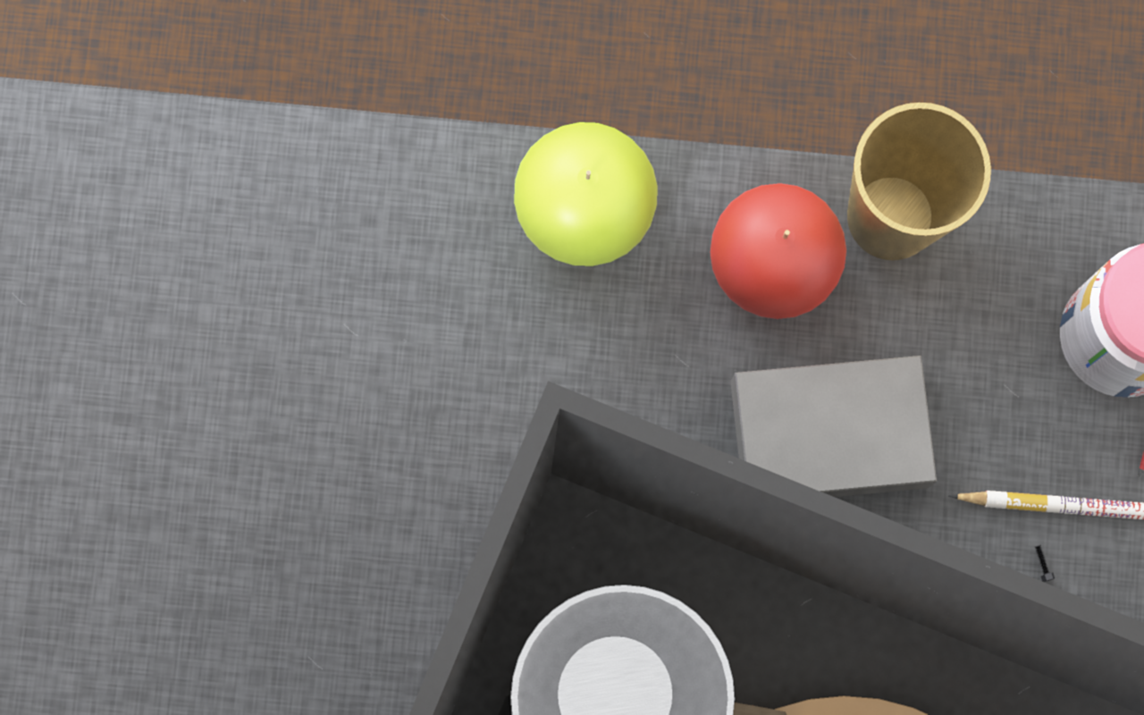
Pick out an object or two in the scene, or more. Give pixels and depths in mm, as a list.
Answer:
- box (838,424): 1311 mm
- cup (915,180): 1355 mm

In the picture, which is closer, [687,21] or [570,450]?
[570,450]

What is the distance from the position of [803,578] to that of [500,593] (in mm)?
161

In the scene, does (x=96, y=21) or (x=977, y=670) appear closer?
(x=977, y=670)

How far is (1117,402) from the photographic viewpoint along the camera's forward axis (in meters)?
1.346

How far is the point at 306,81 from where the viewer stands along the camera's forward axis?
2.322 m

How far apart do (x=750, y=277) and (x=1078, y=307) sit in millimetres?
175

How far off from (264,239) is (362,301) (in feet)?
0.209

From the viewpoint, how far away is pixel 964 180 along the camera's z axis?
129.5cm

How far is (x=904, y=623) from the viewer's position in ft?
4.326

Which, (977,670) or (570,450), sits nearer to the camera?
(570,450)

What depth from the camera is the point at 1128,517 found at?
4.363 ft

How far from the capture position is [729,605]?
131.8 centimetres

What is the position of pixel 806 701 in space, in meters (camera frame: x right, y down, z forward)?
(0.122, 0.179, 1.289)

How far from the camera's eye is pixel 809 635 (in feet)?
4.318

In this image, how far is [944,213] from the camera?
4.365 ft

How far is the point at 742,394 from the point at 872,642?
0.488 ft

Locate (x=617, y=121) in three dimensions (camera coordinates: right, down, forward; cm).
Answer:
(4.2, -22.1, 232.3)
